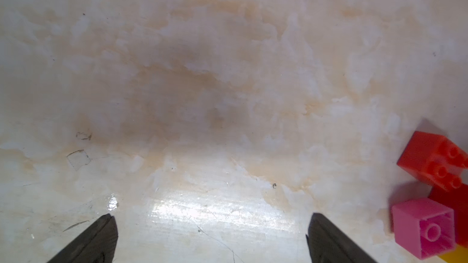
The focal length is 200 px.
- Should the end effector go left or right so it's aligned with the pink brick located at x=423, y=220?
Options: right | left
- right
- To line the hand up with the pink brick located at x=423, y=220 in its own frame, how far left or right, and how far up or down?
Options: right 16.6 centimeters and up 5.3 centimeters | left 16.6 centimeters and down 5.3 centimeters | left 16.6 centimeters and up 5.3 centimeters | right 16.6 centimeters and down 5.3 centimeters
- right 16.6 centimeters and down 5.3 centimeters
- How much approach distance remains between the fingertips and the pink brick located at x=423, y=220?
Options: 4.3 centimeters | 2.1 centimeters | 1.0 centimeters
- 4.3 centimeters
